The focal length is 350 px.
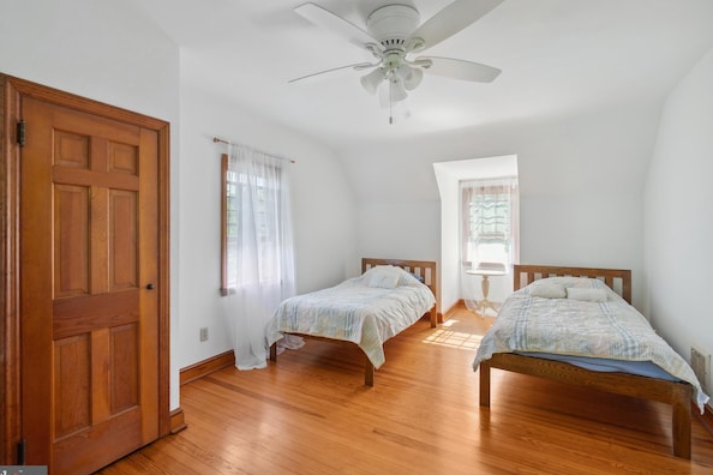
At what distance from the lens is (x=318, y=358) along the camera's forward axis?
11.5 ft

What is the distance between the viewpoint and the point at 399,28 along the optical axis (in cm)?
182

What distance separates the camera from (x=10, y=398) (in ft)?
4.89

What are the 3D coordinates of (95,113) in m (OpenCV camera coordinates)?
(-1.38, -0.66, 1.80)

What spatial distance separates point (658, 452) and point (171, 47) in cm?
379

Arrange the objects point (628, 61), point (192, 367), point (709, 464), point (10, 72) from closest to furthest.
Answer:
point (10, 72)
point (709, 464)
point (628, 61)
point (192, 367)

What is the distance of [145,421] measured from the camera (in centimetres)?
203

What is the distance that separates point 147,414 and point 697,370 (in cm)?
362

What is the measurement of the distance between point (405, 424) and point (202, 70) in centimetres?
289

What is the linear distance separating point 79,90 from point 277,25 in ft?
3.60

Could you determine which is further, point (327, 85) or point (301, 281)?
point (301, 281)

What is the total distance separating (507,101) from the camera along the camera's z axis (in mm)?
3052

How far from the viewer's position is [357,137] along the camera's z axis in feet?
14.0

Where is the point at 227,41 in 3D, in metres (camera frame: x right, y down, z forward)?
(-0.82, -1.24, 2.17)

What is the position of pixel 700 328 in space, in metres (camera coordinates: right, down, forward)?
(2.39, 0.63, 2.49)

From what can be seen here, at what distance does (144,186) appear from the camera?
2.02 meters

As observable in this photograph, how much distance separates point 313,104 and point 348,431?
2.70 m

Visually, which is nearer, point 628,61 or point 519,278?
point 628,61

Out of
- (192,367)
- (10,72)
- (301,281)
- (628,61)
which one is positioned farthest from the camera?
(301,281)

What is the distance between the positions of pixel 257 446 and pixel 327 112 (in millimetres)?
2852

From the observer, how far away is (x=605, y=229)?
13.7ft

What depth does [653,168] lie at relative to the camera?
11.9ft

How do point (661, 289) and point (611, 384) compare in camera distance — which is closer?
point (611, 384)
